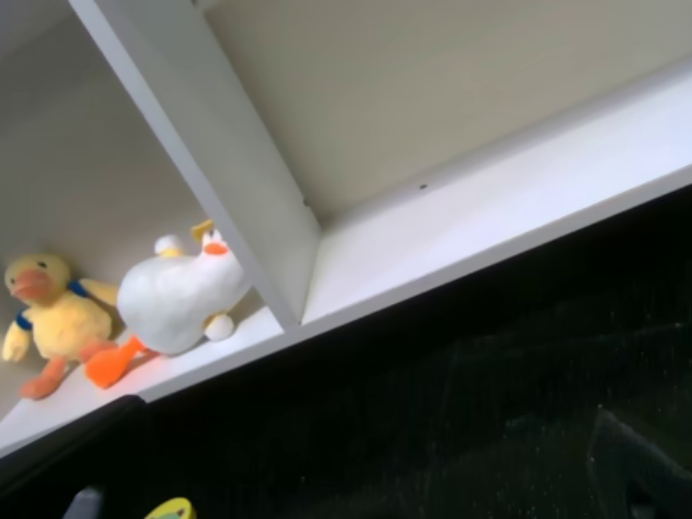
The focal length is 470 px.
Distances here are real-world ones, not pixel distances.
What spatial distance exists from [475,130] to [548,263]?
0.163 m

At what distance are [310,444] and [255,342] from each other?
0.093 meters

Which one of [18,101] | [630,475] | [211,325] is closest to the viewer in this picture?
[630,475]

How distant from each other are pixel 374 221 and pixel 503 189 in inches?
5.00

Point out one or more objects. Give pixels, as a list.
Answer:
- rattle (172, 508)

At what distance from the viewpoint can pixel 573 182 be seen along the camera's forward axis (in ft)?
1.078

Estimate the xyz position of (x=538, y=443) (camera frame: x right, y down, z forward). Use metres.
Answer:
(0.116, 0.110, 0.274)

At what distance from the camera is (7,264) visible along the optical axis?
0.515 meters

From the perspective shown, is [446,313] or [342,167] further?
[342,167]

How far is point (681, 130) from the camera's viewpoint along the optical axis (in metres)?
0.320

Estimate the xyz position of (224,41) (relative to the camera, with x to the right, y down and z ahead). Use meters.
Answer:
(-0.112, -0.203, 0.446)

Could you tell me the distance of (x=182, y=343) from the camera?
383 millimetres

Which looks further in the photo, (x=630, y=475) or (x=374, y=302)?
(x=374, y=302)

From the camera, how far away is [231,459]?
39.6cm

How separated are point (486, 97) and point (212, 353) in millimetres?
350

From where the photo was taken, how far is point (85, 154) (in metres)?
0.461

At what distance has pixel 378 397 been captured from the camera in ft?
1.224

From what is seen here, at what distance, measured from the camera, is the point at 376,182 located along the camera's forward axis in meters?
0.506
